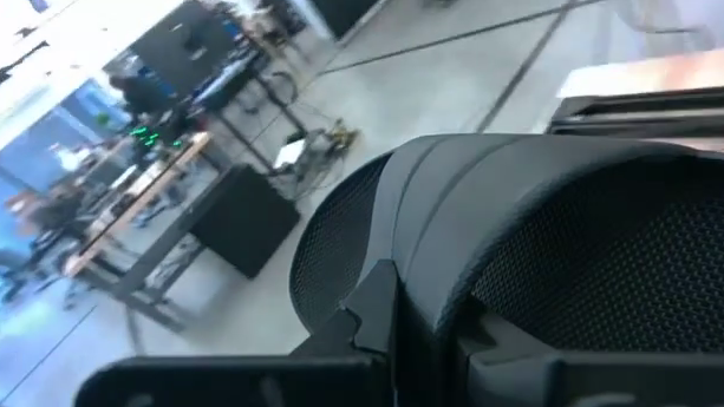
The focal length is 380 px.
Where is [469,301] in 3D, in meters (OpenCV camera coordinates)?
(0.022, 0.020, 0.076)

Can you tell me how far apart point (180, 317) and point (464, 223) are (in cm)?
320.7

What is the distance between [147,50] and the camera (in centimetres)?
271.8

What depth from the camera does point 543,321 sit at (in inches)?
4.57

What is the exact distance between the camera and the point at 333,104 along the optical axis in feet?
13.216

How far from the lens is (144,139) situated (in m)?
2.829

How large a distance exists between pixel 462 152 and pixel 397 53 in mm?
4223

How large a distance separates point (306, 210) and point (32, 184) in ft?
7.732

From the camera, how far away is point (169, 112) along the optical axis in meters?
2.897

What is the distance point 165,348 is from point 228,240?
37.60 inches

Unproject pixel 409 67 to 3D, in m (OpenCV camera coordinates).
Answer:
(0.441, -1.267, 3.585)

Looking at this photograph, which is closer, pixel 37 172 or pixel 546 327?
pixel 546 327

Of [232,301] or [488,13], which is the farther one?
[488,13]

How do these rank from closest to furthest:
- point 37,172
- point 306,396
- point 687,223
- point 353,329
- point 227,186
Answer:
point 306,396, point 353,329, point 687,223, point 227,186, point 37,172

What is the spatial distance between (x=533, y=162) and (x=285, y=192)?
10.434 ft

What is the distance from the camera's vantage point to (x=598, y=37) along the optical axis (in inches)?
90.98

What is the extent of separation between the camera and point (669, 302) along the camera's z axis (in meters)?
0.104

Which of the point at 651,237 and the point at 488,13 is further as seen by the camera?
the point at 488,13

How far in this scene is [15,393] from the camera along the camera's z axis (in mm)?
3572

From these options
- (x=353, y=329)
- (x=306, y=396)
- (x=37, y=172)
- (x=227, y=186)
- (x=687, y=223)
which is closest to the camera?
(x=306, y=396)

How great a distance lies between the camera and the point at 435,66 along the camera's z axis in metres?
3.282

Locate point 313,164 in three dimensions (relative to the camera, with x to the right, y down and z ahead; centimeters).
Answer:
(-41.9, -33.6, 332.9)

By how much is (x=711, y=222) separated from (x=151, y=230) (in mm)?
3295
